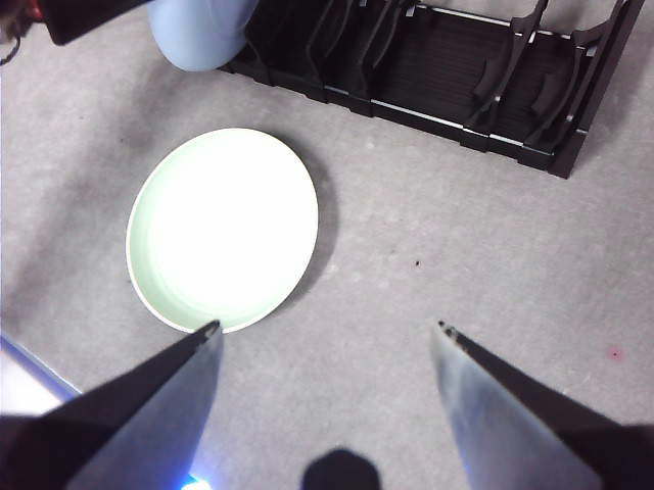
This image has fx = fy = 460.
What distance along the pointing axis separates the jaws from the rack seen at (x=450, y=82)? Answer: Roughly 327mm.
530mm forward along the gripper axis — would that still leave it short of the green plate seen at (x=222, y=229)? Answer: nope
The rack sideways from the fingers: how far? Answer: Roughly 105mm right.
Is the gripper to the left of the green plate in the image? Answer: nope
